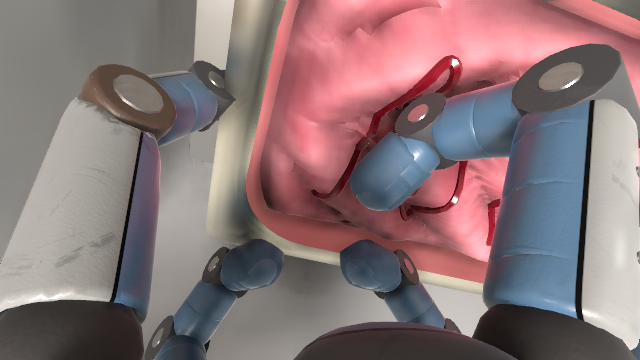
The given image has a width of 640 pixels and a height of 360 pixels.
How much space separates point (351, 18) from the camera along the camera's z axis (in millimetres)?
113

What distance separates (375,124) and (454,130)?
0.05 metres

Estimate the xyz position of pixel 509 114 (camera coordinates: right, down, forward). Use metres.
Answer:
(0.049, -0.017, 0.082)

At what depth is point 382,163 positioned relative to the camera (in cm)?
10.8

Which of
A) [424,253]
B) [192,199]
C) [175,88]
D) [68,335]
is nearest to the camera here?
[68,335]

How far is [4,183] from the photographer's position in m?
0.15

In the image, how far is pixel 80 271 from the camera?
0.05m

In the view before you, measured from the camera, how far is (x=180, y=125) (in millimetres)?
99

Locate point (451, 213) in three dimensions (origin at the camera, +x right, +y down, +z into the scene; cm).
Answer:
(6.8, 1.7, 16.3)

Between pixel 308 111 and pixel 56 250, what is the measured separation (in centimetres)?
9.9

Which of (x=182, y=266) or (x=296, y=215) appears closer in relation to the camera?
(x=296, y=215)

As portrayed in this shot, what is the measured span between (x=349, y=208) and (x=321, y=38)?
0.08 m

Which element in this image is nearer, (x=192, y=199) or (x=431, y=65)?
(x=431, y=65)

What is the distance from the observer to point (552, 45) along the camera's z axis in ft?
0.39

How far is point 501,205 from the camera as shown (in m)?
0.07

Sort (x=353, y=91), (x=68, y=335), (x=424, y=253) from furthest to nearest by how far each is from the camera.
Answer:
1. (x=424, y=253)
2. (x=353, y=91)
3. (x=68, y=335)

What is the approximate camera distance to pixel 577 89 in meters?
0.07

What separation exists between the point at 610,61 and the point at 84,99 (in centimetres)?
11.9

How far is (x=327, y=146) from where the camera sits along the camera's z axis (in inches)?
5.48

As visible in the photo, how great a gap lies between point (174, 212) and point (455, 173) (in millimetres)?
239

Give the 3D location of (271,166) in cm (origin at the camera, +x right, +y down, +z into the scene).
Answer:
(-2.5, -0.7, 16.3)
